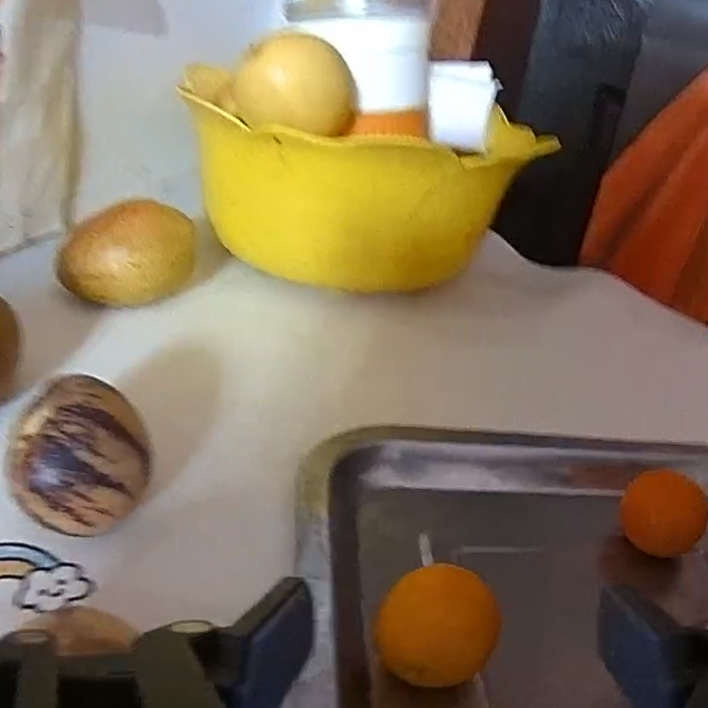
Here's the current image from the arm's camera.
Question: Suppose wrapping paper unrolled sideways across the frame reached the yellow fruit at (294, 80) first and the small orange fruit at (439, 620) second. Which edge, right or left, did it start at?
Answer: left

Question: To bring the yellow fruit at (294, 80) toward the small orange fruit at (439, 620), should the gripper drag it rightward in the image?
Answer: yes

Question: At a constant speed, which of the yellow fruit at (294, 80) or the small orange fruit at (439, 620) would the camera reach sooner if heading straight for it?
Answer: the small orange fruit

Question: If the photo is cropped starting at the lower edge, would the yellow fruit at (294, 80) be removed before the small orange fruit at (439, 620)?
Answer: no

